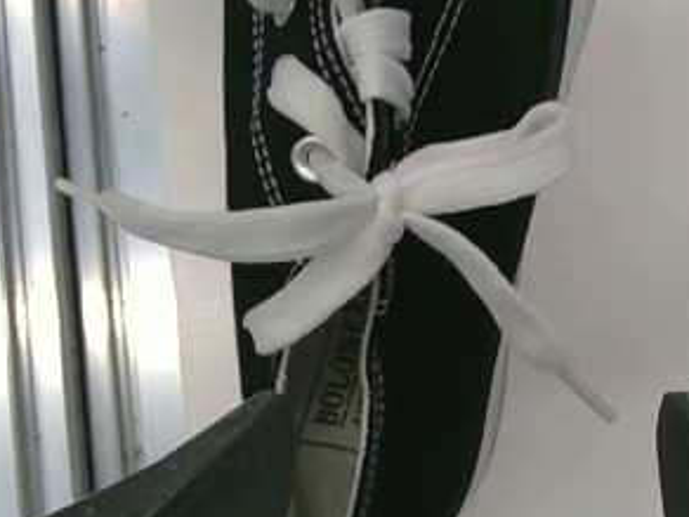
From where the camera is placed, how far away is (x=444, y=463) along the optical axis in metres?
0.211

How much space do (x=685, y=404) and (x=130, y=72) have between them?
0.983 feet

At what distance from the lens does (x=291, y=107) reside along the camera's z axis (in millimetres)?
191

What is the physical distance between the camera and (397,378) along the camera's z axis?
0.664 feet

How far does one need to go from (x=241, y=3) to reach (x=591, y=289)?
0.735 ft

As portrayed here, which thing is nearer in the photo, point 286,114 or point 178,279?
point 286,114

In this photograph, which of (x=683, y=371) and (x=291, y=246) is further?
(x=683, y=371)

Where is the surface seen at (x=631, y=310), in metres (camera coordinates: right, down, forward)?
(0.121, 0.022, 0.377)

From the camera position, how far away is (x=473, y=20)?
0.199 meters

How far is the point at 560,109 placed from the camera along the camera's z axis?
0.172 metres

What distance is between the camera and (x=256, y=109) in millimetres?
201

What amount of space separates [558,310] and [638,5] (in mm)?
143

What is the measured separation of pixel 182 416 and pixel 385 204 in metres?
0.216

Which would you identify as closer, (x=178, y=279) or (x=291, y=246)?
(x=291, y=246)

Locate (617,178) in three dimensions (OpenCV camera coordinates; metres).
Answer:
(0.117, -0.035, 0.386)

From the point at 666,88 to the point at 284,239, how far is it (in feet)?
0.927

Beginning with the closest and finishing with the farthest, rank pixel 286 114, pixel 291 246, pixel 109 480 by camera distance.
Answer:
pixel 291 246, pixel 286 114, pixel 109 480

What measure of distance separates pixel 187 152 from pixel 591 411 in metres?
0.193

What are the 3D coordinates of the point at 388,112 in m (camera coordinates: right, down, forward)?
(0.009, -0.029, 0.183)

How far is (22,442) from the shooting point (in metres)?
0.360

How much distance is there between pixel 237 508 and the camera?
0.381 feet

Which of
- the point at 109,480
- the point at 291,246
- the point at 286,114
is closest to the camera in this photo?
the point at 291,246

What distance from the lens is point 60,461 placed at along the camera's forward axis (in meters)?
0.360
